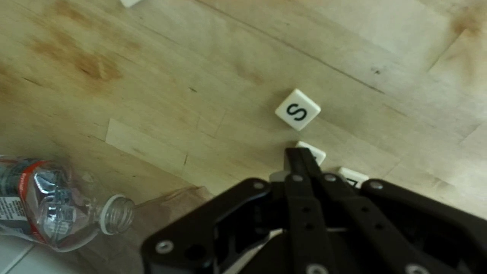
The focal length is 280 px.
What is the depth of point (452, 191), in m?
0.169
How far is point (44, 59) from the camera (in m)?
0.176
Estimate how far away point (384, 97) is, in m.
0.148
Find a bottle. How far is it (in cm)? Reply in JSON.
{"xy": [58, 206], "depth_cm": 19.0}
